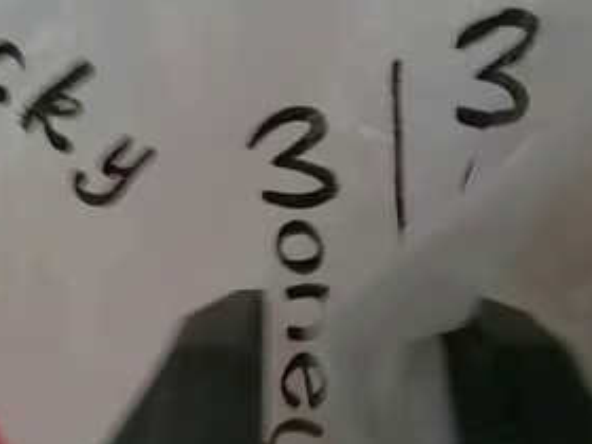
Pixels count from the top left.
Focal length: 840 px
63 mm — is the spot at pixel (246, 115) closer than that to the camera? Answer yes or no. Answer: No.
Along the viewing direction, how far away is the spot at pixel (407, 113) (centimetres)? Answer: It's about 9.5 cm away.
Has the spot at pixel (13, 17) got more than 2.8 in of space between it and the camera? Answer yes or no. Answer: Yes.
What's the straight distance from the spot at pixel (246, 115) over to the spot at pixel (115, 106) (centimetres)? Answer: Roughly 2.4 cm in a straight line.
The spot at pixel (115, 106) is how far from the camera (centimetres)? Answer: The spot at pixel (115, 106) sits about 12.0 cm away.
